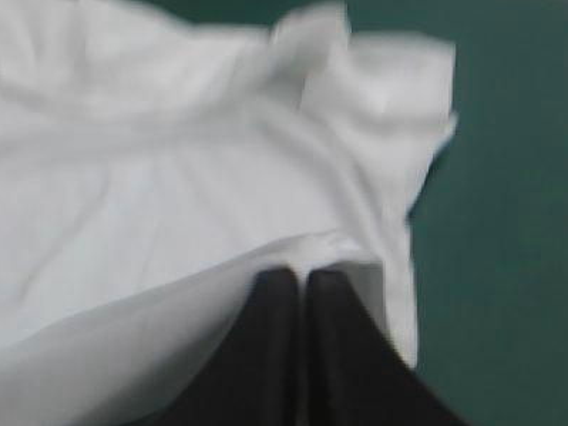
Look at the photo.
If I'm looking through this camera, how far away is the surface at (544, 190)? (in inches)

17.1 inches

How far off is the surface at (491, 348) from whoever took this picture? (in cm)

38.3 centimetres

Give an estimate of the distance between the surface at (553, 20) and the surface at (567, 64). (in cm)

4.3 centimetres

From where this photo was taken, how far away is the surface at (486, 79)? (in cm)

47.7 centimetres

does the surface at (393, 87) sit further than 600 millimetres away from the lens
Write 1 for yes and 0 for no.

0

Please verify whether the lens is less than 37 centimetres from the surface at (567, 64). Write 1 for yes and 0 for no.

0

